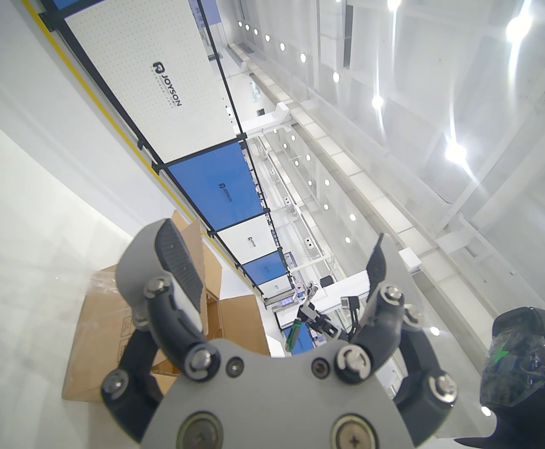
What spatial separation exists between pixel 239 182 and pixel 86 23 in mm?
2102

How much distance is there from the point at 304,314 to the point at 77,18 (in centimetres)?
257.4

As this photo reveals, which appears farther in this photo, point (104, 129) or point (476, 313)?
point (476, 313)

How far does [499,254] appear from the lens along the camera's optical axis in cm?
456.0

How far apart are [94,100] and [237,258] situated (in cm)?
345.8

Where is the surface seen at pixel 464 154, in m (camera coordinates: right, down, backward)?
(4.150, -1.563, -4.286)

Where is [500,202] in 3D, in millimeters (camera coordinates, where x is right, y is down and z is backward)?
(4827, -475, -4062)

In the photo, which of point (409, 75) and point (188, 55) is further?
point (409, 75)

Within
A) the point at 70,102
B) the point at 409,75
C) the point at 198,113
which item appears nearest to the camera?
the point at 70,102

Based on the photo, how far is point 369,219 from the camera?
6.964 meters

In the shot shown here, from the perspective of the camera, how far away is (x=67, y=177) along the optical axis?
1.167m

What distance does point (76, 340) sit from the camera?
0.340 metres

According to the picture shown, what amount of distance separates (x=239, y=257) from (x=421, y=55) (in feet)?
19.295

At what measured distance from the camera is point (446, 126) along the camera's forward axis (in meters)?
4.321

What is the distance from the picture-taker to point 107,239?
0.499 metres

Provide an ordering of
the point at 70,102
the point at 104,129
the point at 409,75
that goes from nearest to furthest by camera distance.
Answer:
the point at 70,102 → the point at 104,129 → the point at 409,75

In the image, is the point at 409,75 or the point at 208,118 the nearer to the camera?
the point at 208,118

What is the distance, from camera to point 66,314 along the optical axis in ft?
1.106

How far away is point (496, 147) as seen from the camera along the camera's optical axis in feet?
11.927

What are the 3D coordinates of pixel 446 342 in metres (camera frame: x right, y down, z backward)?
(4.869, 3.445, -5.533)

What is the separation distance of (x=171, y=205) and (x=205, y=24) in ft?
6.120

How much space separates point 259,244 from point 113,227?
3.835m

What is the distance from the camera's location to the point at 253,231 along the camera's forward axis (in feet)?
13.020
